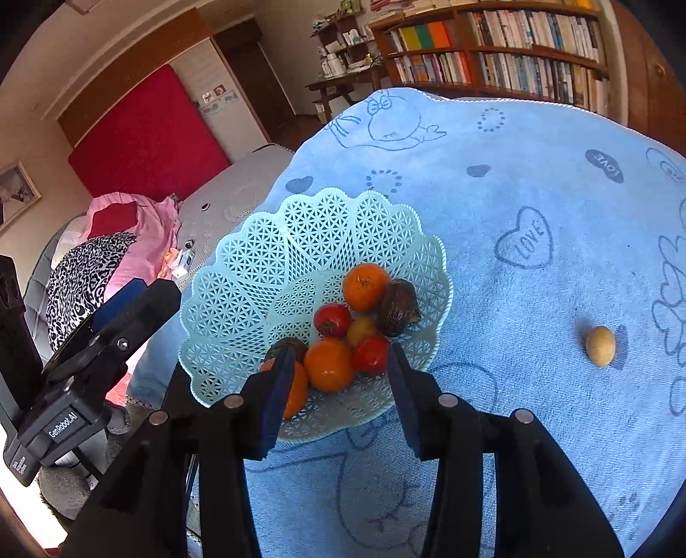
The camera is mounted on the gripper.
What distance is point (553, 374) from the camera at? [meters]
0.127 meters.

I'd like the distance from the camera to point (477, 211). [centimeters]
23.6 centimeters.

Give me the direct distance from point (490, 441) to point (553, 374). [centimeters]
11.8 centimeters.

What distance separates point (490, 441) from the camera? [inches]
2.4 inches.

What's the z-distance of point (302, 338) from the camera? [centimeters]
21.8 centimeters.

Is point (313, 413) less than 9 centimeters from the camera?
Nope.

